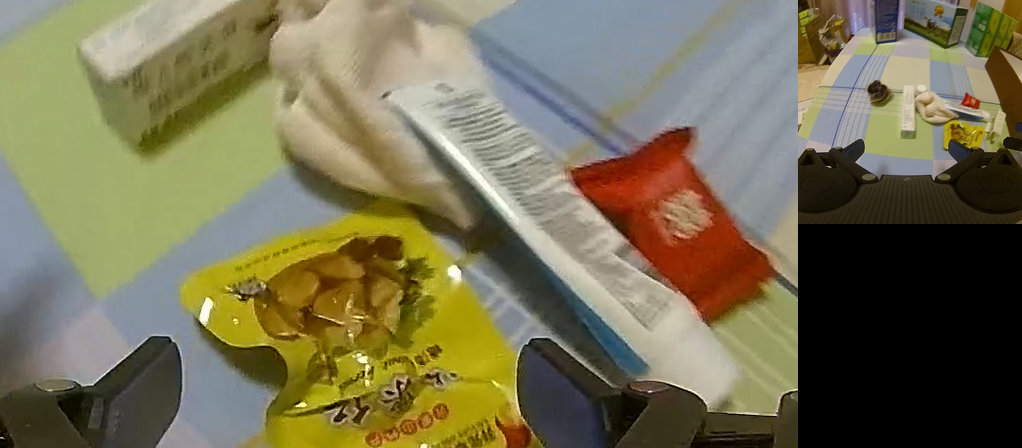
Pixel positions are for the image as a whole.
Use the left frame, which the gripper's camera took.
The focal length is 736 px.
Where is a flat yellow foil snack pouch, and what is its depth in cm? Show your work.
Location: (372, 361)
Opposite edges: (265, 429), (489, 318)
Size in the image = sqrt((489 - 265)^2 + (429 - 318)^2) = 250 px
True size ≈ 7.2 cm
Distance = focal length * true size / size in the image = 736 * 7.2 / 250 = 21.2 cm
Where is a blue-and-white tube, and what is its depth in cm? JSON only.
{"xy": [548, 215], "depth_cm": 21.4}
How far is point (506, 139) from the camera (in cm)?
23.4
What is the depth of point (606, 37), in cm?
29.5
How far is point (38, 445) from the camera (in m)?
0.077
